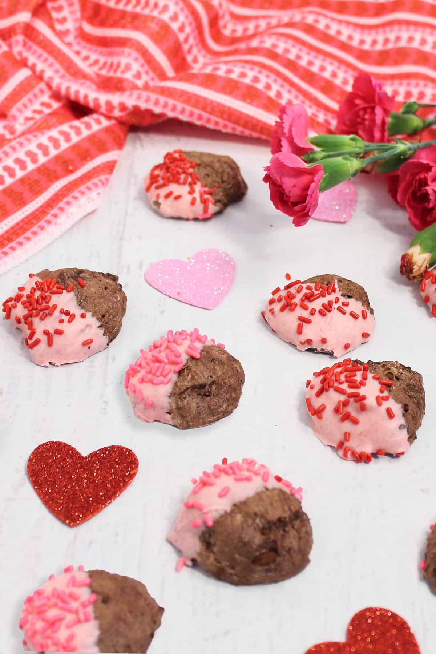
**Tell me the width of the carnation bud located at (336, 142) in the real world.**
8 millimetres

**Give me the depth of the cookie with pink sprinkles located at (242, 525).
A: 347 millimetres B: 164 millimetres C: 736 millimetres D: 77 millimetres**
A

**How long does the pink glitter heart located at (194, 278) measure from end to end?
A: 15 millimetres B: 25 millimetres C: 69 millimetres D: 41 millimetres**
D

